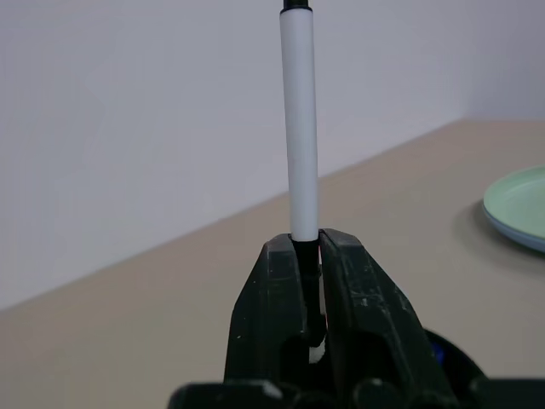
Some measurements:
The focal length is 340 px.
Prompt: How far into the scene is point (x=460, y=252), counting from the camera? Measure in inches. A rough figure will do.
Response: It's about 14 inches away.

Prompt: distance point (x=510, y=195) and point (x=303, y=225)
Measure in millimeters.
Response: The distance is about 451 millimeters.

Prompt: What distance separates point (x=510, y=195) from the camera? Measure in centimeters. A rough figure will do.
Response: 43 centimeters.

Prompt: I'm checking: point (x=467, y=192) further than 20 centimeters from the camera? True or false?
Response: true

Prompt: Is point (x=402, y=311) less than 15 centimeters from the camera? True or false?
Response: true

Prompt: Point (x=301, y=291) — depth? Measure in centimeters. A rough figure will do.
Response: About 7 centimeters from the camera.

